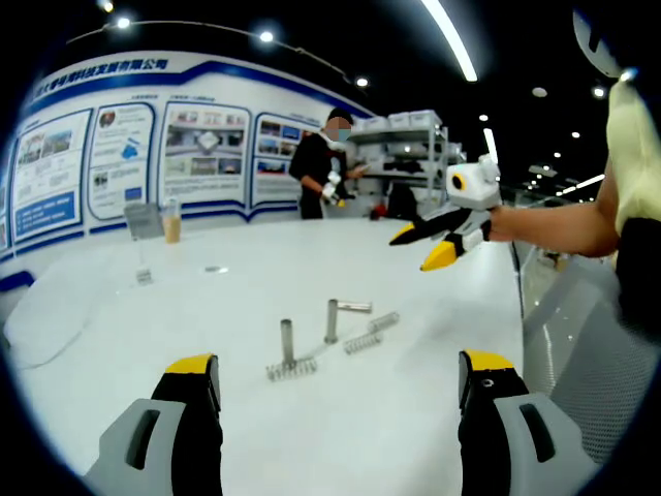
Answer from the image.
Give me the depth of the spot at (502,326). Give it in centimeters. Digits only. 28.2
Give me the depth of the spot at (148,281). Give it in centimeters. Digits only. 33.1
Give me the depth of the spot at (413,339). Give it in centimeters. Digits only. 27.2
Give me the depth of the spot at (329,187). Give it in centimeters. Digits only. 145.3
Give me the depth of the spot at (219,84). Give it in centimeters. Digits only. 152.8
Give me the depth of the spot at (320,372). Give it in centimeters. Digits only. 21.0
